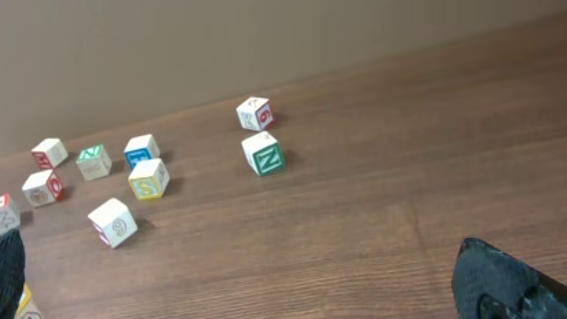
From the camera's view, does putting your hand on the left side of the topmost cube located at x=253, y=110 and pushing move the topmost cube located at x=253, y=110 toward the yellow-faced cube located at x=150, y=178? no
Would the topmost cube located at x=253, y=110 have a smaller row number than the yellow-faced cube located at x=150, y=178 in an image array where row 0 is the top? yes
If a level laser beam moves upward across the image from its bottom, which of the topmost cube located at x=253, y=110 or the yellow-faced cube located at x=150, y=178 does it cross first? the yellow-faced cube
Which way does the yellow-faced cube located at x=150, y=178 slide in the picture if it's pulled away from the topmost cube located at x=253, y=110, right or left? left
